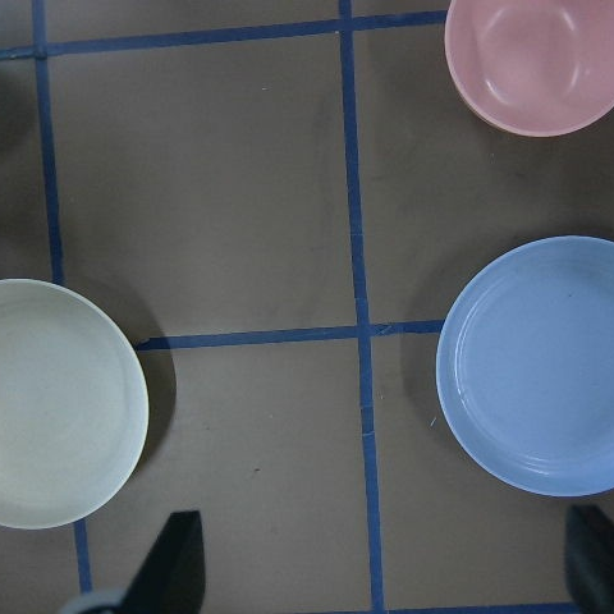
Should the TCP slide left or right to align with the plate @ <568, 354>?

right

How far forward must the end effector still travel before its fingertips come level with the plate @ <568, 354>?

31 centimetres

